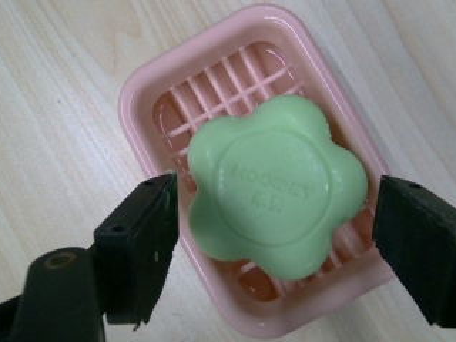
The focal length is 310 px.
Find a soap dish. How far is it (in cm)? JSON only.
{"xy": [251, 60], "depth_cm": 13.6}
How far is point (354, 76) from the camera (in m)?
0.15
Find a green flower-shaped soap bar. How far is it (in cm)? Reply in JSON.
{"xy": [281, 181], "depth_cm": 10.3}
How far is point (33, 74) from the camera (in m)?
0.16
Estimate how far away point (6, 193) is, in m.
0.16
